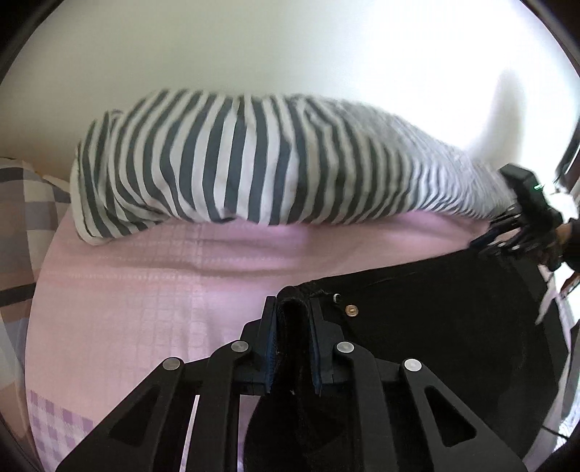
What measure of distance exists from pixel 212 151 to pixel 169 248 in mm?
92

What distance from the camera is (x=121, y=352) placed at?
0.110 meters

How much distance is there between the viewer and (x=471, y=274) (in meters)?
0.202

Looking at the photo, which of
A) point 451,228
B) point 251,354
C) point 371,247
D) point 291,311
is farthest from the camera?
point 451,228

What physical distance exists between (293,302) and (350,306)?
68 millimetres

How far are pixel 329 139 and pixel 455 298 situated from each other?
19.2 cm

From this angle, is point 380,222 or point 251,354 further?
point 380,222

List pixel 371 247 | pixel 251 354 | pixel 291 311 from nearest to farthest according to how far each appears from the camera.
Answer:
pixel 251 354
pixel 291 311
pixel 371 247

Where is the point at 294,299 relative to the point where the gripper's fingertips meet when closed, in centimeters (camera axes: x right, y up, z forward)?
(0.2, 0.8, -2.2)

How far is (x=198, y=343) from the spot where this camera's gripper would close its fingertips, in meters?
0.070

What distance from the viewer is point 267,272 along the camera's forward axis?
176 millimetres

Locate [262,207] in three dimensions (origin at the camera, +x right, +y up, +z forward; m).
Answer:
(-0.020, 0.026, 0.151)

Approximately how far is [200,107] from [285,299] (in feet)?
0.483

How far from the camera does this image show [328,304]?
0.512 ft

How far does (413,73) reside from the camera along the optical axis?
9.94 inches

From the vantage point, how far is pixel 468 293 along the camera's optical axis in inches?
7.14

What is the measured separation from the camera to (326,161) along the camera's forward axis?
155 mm

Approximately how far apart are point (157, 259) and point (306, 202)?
129 mm

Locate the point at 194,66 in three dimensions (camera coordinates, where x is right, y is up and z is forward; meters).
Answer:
(-0.133, 0.246, 0.212)

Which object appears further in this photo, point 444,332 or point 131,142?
point 444,332

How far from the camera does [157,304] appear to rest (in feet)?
0.459

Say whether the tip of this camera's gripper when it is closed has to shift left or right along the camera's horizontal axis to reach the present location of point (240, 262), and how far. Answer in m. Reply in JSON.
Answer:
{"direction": "left", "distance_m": 0.040}

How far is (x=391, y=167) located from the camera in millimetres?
176

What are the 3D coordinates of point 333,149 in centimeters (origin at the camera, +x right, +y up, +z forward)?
(3.3, 7.4, 15.7)

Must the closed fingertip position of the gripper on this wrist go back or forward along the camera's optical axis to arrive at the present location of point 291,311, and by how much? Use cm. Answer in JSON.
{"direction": "back", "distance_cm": 2.1}

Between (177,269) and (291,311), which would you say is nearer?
(291,311)

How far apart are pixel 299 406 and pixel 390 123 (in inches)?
10.70
